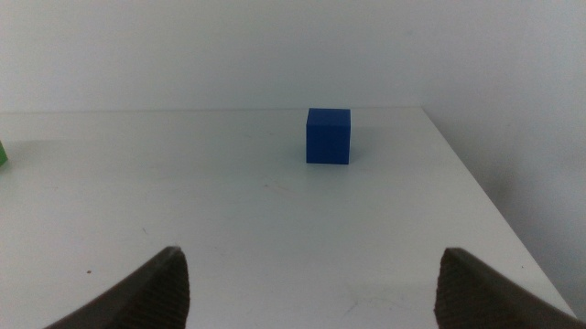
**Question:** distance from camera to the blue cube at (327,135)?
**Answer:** 18.4 inches

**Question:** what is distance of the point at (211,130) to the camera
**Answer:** 23.1 inches

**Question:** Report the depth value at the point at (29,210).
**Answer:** 16.5 inches

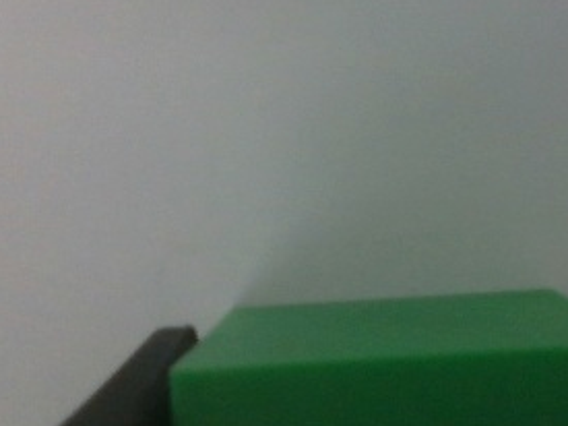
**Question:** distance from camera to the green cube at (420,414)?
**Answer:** 3.9 inches

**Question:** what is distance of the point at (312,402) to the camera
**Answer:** 4.0 inches

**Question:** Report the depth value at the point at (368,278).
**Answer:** 5.8 inches

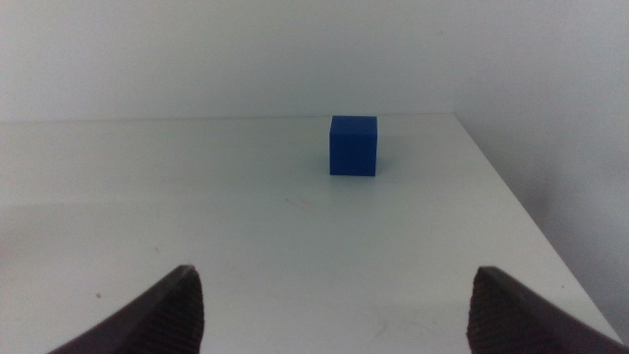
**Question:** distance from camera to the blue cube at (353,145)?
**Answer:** 18.5 inches

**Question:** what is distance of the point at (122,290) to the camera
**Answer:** 13.5 inches

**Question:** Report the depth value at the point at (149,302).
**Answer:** 3.7 inches

